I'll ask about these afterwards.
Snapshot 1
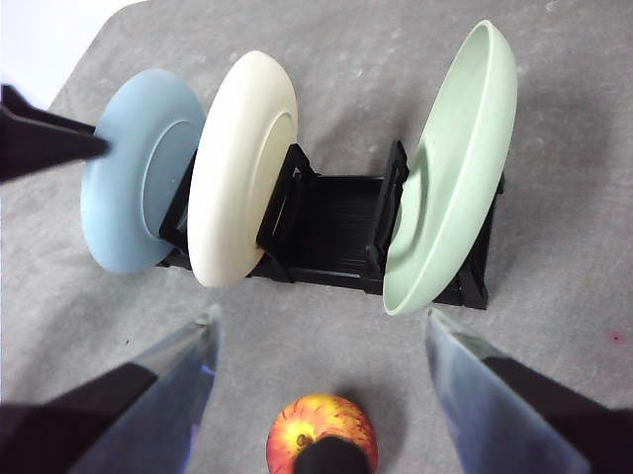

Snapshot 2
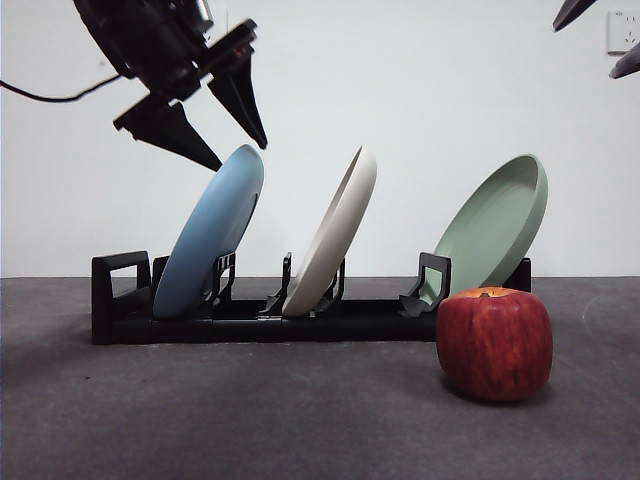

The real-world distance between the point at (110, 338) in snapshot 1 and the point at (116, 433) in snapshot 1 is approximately 46.8 cm.
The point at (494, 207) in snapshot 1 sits 37.1 cm from the camera.
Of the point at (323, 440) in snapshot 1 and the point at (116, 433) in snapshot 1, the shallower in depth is the point at (116, 433) in snapshot 1.
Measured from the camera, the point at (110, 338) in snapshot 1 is 49.1 cm away.
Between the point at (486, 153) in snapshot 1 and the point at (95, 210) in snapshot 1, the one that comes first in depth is the point at (486, 153) in snapshot 1.
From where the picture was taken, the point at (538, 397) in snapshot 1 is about 8.4 cm away.
